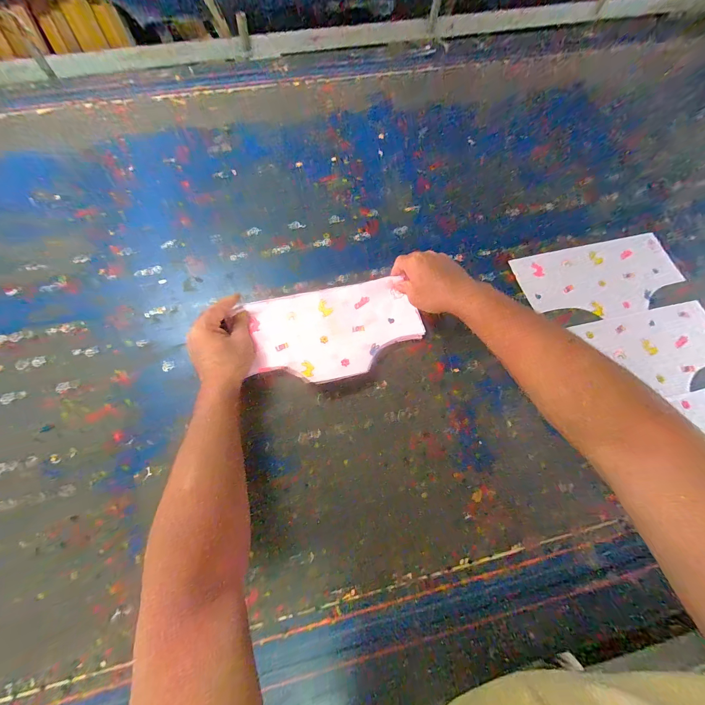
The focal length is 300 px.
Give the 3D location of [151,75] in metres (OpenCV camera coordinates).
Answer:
(-0.490, -0.676, 0.726)

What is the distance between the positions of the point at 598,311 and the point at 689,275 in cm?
22.4

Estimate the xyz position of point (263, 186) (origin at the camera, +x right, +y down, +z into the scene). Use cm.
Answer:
(-17.9, -33.4, 59.9)

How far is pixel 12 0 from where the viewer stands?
3.690 ft

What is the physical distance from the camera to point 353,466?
43.8 centimetres

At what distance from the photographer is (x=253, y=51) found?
0.736 m

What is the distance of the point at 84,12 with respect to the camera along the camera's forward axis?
47.38 inches

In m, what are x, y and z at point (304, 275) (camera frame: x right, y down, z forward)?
(-0.087, -0.140, 0.538)

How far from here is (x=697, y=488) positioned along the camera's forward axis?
9.53 inches

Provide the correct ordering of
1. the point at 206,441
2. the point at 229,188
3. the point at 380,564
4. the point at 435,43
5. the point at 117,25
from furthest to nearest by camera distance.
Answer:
the point at 117,25, the point at 435,43, the point at 229,188, the point at 380,564, the point at 206,441

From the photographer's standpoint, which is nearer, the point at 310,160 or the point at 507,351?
the point at 507,351

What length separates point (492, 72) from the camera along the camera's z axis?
2.368 feet

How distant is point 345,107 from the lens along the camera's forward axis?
69.2 cm

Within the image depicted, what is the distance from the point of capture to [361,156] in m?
0.633

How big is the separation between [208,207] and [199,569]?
596 mm

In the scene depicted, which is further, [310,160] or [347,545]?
[310,160]

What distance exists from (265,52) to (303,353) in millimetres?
812

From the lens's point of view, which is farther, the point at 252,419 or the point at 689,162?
the point at 689,162

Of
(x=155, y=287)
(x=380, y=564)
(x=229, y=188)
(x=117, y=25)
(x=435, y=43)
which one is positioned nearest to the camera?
(x=380, y=564)

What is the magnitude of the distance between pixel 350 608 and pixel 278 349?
358 millimetres

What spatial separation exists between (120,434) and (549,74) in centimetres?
114.1

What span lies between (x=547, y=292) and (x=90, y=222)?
2.794 feet

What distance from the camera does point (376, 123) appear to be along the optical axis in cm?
66.7
